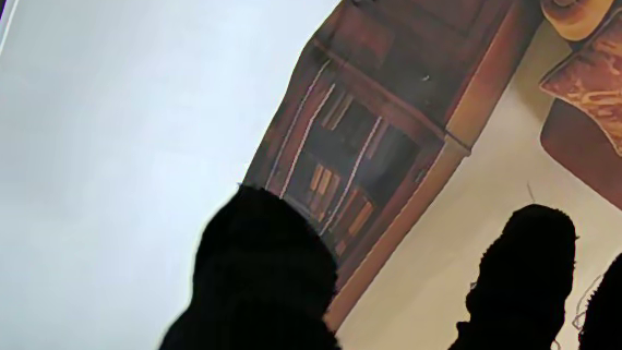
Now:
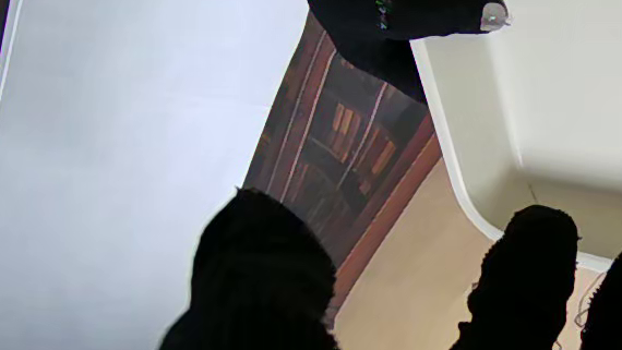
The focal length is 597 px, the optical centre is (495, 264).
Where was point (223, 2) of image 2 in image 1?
[206, 65]
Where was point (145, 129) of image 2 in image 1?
[120, 186]
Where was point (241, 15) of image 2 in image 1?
[224, 78]
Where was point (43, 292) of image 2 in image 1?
out of view
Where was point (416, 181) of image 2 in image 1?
[393, 243]
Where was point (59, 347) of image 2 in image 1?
out of view
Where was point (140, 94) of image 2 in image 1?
[117, 151]
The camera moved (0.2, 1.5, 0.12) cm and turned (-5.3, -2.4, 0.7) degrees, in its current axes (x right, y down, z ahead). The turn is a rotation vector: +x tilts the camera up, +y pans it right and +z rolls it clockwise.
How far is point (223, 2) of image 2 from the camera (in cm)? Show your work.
In image 1: (206, 65)
Lens distortion: small
With the camera's turn undone = (206, 65) rotated by (5.3, 2.4, -0.7) degrees = (224, 10)
Parallax in y = 10 - 2 = 8 px, too small to triangulate
Depth by eye ≈ 108.6 cm
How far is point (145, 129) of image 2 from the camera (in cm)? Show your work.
In image 1: (120, 186)
Lens distortion: small
With the camera's turn undone = (120, 186) rotated by (5.3, 2.4, -0.7) degrees = (147, 136)
Parallax in y = 136 - 129 = 7 px, too small to triangulate
Depth by eye ≈ 118.4 cm
